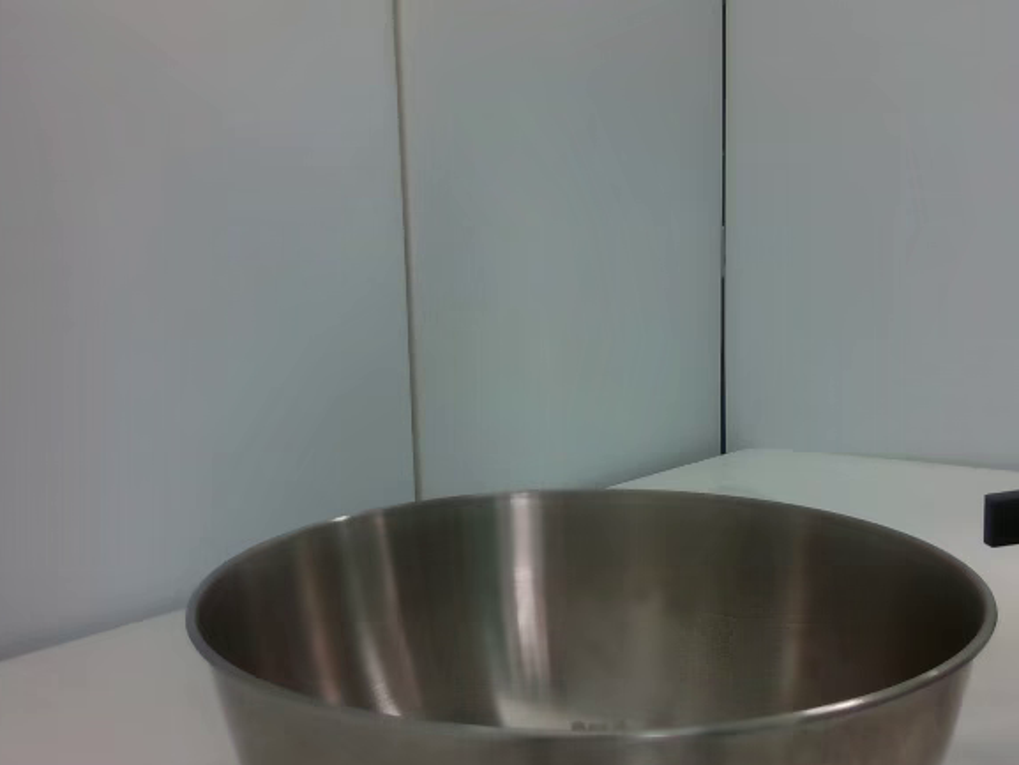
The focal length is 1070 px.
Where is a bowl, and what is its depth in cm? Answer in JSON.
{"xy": [596, 672], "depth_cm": 39.1}
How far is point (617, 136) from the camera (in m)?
0.816
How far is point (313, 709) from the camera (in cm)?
22.8
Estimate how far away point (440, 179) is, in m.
0.695
